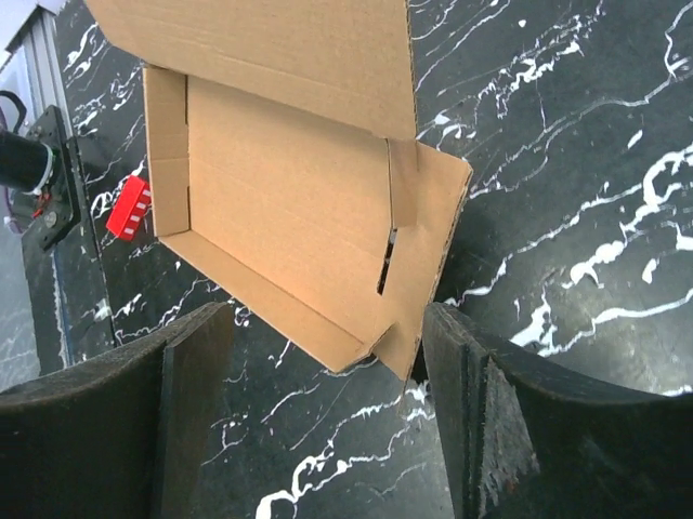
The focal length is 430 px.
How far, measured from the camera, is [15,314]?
1.636 ft

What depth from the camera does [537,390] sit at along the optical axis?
0.224 ft

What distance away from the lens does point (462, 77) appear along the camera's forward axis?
273 millimetres

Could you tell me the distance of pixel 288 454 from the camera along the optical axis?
0.281 metres

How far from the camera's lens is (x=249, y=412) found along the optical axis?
30.3 cm

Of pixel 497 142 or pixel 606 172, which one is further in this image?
pixel 497 142

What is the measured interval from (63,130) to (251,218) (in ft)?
1.314

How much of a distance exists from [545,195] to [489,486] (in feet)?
0.615

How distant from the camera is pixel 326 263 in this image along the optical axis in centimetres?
25.2

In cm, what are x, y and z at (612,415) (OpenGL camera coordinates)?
(3.0, -1.7, -4.8)

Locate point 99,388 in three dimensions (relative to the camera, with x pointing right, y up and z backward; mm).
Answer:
(-43, -22, -73)

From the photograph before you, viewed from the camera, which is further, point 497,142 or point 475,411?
point 497,142

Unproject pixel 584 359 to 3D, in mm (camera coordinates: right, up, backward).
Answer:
(117, -48, -209)

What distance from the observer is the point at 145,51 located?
26.1 cm

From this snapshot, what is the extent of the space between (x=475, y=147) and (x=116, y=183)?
372 mm

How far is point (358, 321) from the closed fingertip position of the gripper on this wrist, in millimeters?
101

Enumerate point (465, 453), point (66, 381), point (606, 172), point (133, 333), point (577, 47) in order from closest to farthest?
point (66, 381) < point (465, 453) < point (606, 172) < point (577, 47) < point (133, 333)

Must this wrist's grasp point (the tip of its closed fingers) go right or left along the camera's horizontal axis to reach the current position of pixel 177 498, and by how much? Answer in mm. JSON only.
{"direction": "left", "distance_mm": 33}

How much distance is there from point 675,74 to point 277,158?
0.706 ft

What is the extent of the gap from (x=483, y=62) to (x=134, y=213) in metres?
0.328

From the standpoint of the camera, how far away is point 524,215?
0.237 m

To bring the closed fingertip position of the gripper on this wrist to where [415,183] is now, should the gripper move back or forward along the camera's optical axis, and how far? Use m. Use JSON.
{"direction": "forward", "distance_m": 0.034}

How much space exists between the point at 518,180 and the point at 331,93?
127mm

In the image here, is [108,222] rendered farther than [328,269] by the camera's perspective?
Yes

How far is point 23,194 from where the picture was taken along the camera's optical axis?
0.535 meters

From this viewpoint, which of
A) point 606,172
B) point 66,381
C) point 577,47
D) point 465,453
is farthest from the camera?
point 577,47

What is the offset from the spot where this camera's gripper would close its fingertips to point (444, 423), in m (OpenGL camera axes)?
(0.036, -0.029, 0.028)
